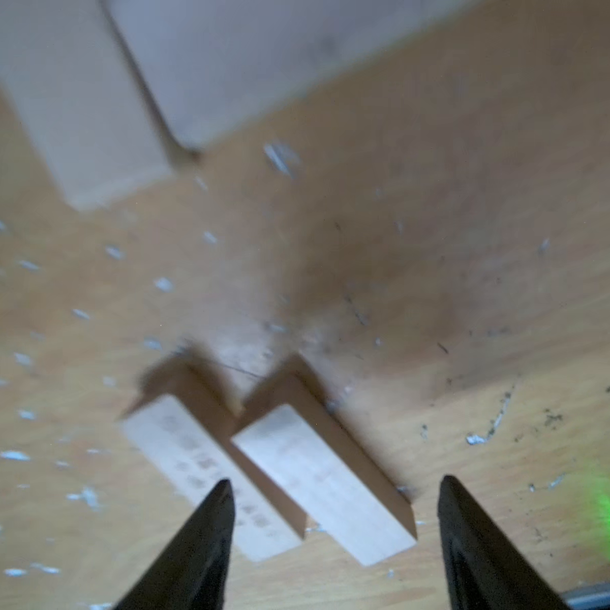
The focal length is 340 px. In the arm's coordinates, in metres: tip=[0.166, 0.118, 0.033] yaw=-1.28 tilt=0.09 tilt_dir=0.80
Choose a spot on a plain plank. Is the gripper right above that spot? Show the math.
Plain plank: pixel (326, 490)
Where the gripper would land: (328, 464)
Offset right in the picture ≈ -0.001 m
Offset up in the picture ≈ -0.010 m
Picture right, in the arm's axes = (cos(yaw), sin(yaw)) = (cos(-1.28), sin(-1.28)) = (0.287, -0.958)
Picture up, in the arm's axes = (-sin(yaw), cos(yaw)) = (0.958, 0.287)
Move = offset right · picture right + offset up · picture up = -0.001 · (0.287, -0.958) + (-0.010) · (0.958, 0.287) = (-0.010, -0.002) m
Target = tip + move = (0.166, 0.118) + (-0.010, -0.002) = (0.156, 0.116) m
Distance to move = √((-0.010)² + (-0.002)²) = 0.010 m
Lined up (within 0.02 m)? 0.010 < 0.02, so yes
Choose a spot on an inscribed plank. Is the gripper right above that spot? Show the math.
Inscribed plank: pixel (193, 465)
Where the gripper would land: (328, 464)
Offset right in the picture ≈ -0.044 m
Offset up in the picture ≈ -0.004 m
Picture right, in the arm's axes = (cos(yaw), sin(yaw)) = (cos(-1.28), sin(-1.28)) = (0.287, -0.958)
Picture up, in the arm's axes = (-sin(yaw), cos(yaw)) = (0.958, 0.287)
Move = offset right · picture right + offset up · picture up = -0.044 · (0.287, -0.958) + (-0.004) · (0.958, 0.287) = (-0.016, 0.041) m
Target = tip + move = (0.166, 0.118) + (-0.016, 0.041) = (0.150, 0.159) m
Distance to move = √((-0.016)² + 0.041²) = 0.044 m
Lined up (within 0.02 m)? 0.044 ≥ 0.02, so no
